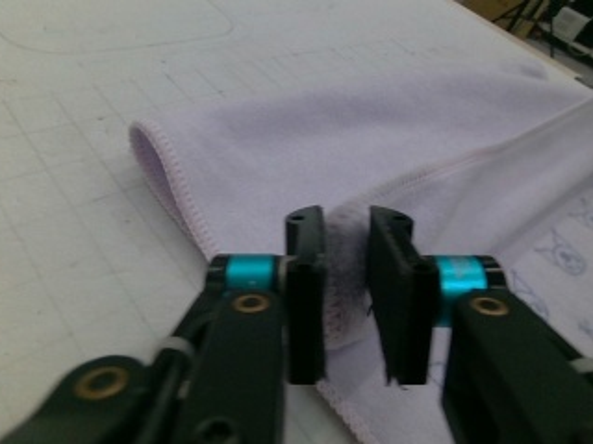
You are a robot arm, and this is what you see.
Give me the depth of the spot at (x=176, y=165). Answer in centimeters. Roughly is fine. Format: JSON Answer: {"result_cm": 15}
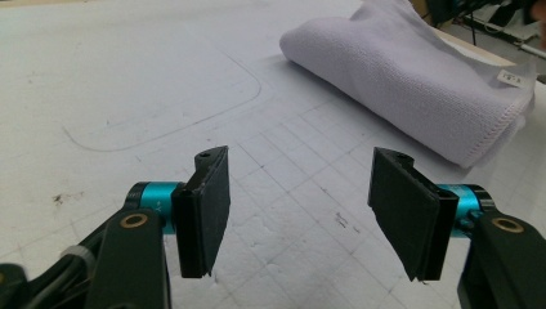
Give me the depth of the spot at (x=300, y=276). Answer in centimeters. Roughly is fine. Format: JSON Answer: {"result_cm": 13}
